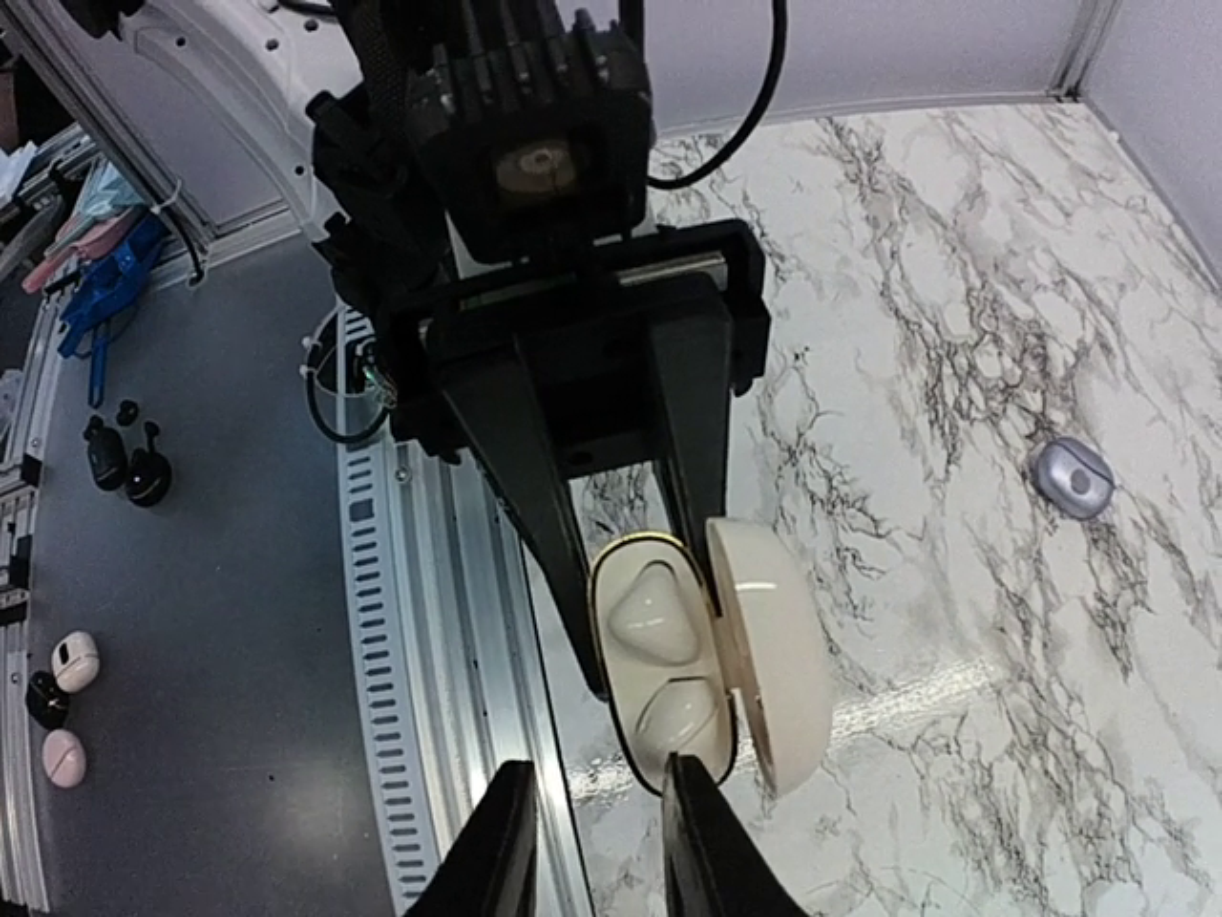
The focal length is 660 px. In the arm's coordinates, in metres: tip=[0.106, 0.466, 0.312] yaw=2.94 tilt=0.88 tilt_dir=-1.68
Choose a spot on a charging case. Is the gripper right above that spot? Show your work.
Charging case: pixel (676, 650)
Going straight down, the gripper lands at: (615, 778)
Error right in the image ≈ 0.012 m
Error up in the image ≈ 0.024 m
Image right, in the arm's axes = (cos(yaw), sin(yaw)) = (cos(2.94), sin(2.94)) = (-0.980, 0.200)
Image up, in the arm's axes = (-sin(yaw), cos(yaw)) = (-0.200, -0.980)
Move = error right × image right + error up × image up = 0.012 × (-0.980, 0.200) + 0.024 × (-0.200, -0.980) = (-0.017, -0.021) m
Goal = tip + move = (0.106, 0.466) + (-0.017, -0.021) = (0.089, 0.445) m
Length of the move = √((-0.017)² + (-0.021)²) = 0.027 m
Lined up (within 0.02 m)? 0.027 ≥ 0.02, so no
